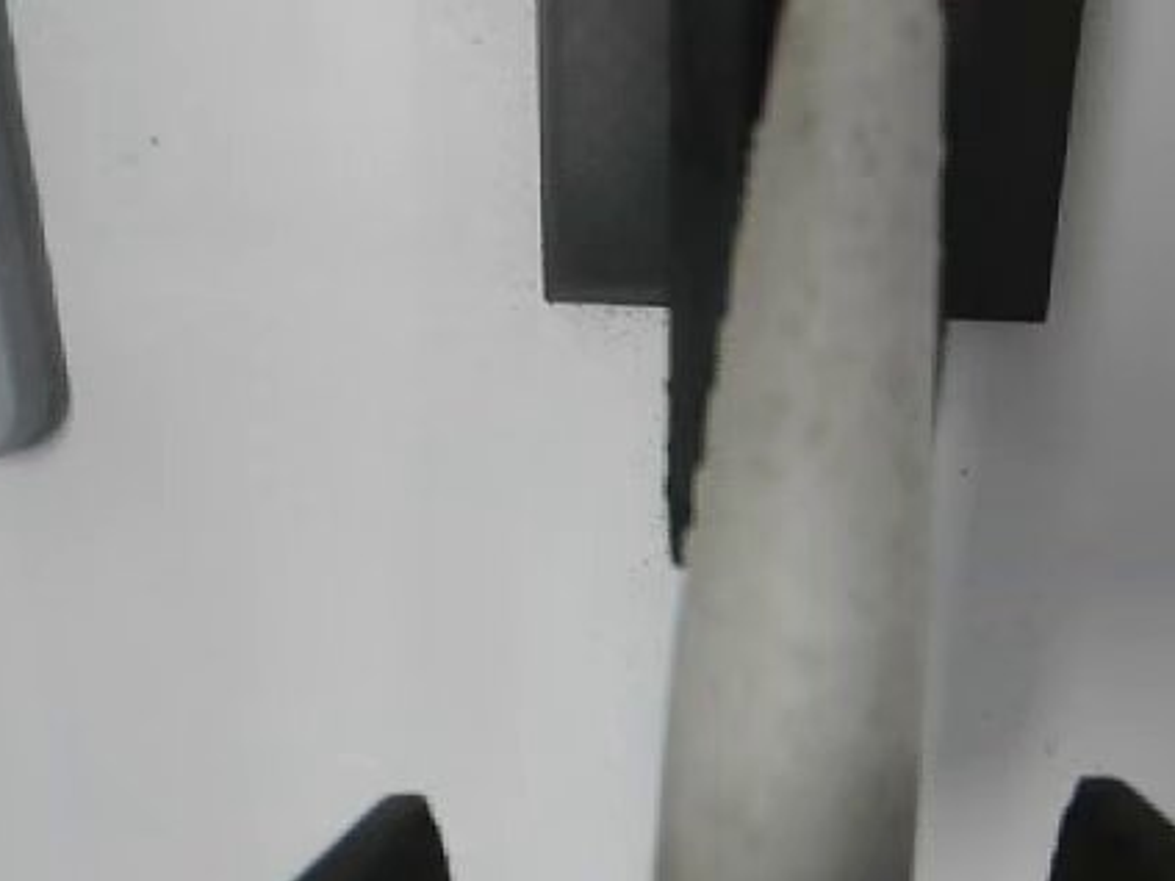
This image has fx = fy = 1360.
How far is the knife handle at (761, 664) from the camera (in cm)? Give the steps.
Actual size ≈ 1.6 cm
Edge pixels: (674, 662), (924, 668)
Size in the image = √((924 − 674)² + (668 − 662)²) = 250 px
Depth = focal length × actual size / size in the image = 1360 × 1.6 / 250 = 8.7 cm
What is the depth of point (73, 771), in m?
0.25
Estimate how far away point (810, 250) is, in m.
0.08
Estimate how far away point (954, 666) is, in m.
0.24
